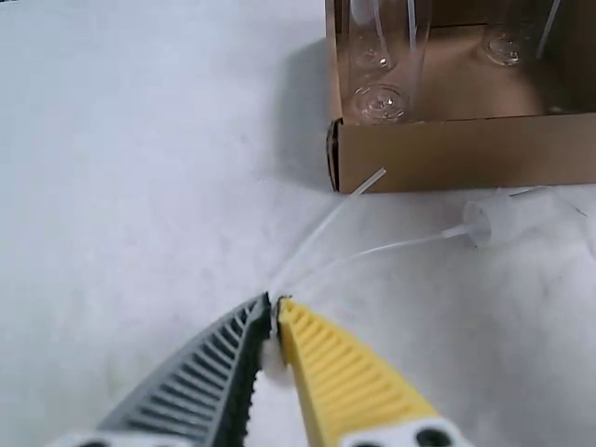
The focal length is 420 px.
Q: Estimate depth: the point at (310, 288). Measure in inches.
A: 8.3 inches
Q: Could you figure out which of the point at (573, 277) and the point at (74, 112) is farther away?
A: the point at (74, 112)
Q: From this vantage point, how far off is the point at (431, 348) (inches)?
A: 7.6 inches
